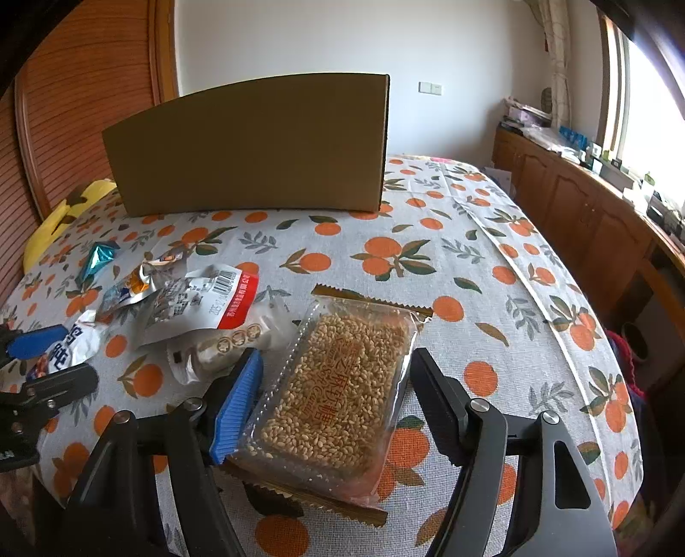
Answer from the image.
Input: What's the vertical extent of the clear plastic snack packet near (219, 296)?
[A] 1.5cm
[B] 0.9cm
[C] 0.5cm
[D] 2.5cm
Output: [D] 2.5cm
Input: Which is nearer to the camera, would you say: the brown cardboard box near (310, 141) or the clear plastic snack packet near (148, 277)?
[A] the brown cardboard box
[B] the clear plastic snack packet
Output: [B] the clear plastic snack packet
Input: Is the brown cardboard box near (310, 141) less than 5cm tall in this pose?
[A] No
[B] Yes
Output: [A] No
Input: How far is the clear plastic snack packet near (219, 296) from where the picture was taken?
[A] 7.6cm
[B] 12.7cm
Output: [B] 12.7cm
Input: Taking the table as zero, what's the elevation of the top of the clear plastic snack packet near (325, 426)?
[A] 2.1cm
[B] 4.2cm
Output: [A] 2.1cm
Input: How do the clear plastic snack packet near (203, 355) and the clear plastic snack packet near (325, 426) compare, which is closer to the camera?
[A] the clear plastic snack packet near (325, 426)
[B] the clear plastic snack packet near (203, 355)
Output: [A] the clear plastic snack packet near (325, 426)
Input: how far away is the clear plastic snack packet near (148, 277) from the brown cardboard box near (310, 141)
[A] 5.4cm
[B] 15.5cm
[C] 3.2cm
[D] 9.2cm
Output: [B] 15.5cm
